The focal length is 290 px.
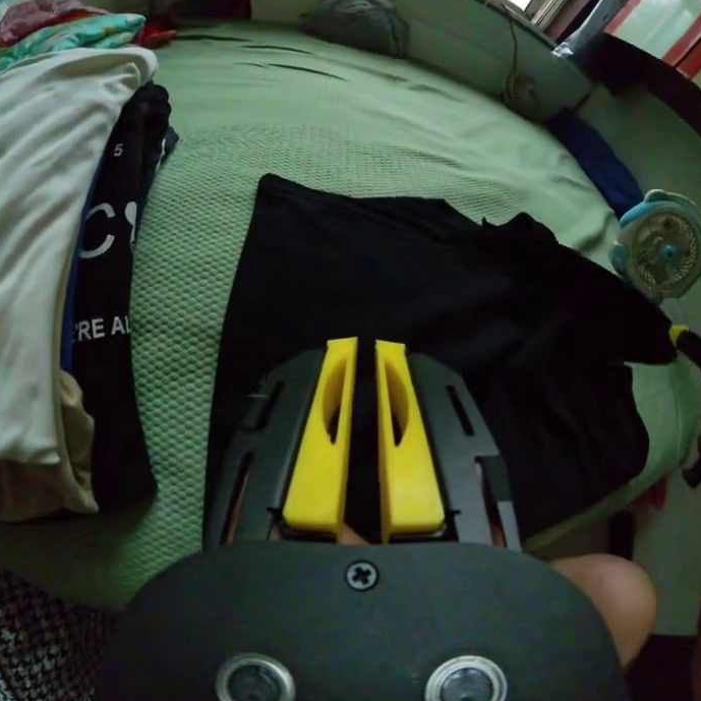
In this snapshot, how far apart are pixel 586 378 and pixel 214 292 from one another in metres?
0.546

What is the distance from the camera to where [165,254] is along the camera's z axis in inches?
10.32

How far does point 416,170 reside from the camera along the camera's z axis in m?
0.450

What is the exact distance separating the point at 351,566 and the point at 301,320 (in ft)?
0.833

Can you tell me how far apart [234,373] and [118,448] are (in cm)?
12.2

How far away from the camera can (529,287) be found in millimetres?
385

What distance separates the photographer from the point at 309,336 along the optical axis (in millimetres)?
283

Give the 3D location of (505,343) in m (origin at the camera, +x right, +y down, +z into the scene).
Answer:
(0.210, -0.011, 0.354)

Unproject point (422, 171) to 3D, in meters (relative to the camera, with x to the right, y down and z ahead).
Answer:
(0.128, -0.328, 0.454)

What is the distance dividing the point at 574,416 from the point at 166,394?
0.528 metres

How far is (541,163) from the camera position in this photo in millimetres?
775

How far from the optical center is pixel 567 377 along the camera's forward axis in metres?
0.364

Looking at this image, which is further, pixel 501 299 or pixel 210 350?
pixel 501 299

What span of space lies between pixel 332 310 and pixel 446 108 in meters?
0.917

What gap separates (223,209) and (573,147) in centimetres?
195.3

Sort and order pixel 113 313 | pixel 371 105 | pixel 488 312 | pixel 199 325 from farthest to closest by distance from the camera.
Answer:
pixel 371 105
pixel 488 312
pixel 199 325
pixel 113 313

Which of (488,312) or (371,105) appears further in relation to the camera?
(371,105)

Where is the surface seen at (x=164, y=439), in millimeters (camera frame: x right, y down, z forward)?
(-169, 78, 220)

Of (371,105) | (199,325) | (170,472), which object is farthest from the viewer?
(371,105)

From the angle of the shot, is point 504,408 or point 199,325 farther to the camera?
point 504,408

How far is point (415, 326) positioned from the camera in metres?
0.321

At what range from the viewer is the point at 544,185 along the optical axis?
26.01 inches

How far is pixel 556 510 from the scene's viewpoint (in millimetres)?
289
